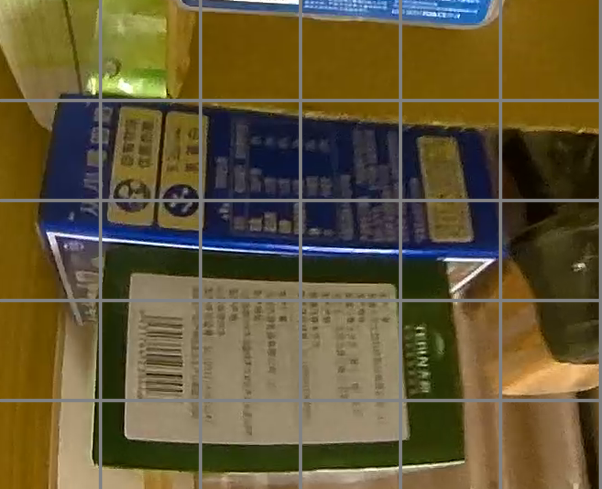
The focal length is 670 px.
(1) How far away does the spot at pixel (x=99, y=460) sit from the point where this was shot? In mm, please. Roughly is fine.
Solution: 333 mm, roughly.
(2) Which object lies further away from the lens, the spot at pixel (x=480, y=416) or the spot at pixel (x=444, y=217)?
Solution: The spot at pixel (x=480, y=416) is further.
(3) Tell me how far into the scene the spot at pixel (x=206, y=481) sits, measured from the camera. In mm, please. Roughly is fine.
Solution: Somewhere near 1268 mm.
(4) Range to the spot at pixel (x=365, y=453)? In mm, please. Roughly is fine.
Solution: 361 mm.
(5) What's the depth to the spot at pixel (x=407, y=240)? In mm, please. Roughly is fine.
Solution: Around 407 mm.
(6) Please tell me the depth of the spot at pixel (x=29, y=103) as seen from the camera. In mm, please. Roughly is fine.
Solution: 579 mm from the camera.
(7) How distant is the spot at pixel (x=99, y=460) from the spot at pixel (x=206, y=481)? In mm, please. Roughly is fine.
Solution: I'd say 1002 mm.
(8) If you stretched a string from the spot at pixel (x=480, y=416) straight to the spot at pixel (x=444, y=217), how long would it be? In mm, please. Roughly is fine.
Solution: Straight line: 1049 mm.
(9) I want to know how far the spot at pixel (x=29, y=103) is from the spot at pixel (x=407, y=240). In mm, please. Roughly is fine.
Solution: Just about 372 mm.
